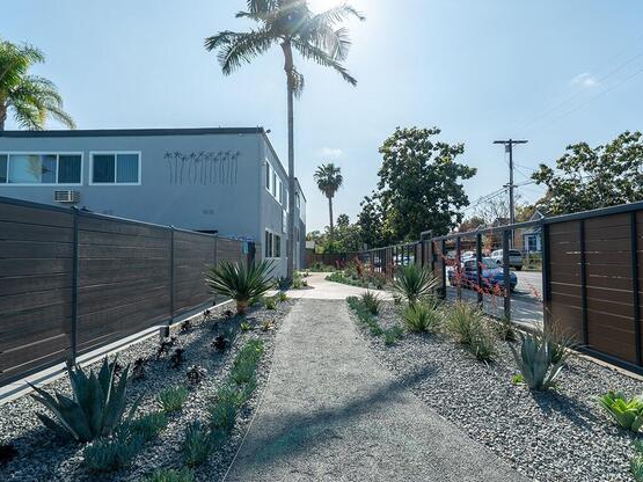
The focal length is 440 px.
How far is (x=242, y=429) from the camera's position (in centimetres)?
365

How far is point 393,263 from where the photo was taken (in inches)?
709

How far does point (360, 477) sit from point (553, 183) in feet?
59.8

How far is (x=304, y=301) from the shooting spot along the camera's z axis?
12.2 m

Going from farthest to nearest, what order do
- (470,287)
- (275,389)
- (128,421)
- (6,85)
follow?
1. (6,85)
2. (470,287)
3. (275,389)
4. (128,421)

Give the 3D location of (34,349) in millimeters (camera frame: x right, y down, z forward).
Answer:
(-2903, 1097, 4515)

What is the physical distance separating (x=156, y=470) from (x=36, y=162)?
774 inches

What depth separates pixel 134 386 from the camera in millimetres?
4736

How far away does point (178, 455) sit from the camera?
3.12 metres

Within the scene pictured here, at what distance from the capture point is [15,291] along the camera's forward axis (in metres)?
4.19

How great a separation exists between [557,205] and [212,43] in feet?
48.8

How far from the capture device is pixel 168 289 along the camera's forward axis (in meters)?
8.31

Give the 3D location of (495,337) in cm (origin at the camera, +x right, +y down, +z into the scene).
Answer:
(262, 146, 647)

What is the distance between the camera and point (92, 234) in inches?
219

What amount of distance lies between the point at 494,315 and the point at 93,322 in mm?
6451

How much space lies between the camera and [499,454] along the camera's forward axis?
3.13 metres

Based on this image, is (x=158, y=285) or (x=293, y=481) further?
(x=158, y=285)

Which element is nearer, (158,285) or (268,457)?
(268,457)

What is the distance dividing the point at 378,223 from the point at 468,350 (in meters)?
25.3

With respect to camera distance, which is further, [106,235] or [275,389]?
[106,235]

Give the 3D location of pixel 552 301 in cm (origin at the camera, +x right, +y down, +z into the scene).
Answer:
(355, 94, 658)

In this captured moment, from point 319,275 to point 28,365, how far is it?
2607 cm

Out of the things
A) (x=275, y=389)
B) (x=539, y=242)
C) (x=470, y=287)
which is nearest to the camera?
(x=275, y=389)
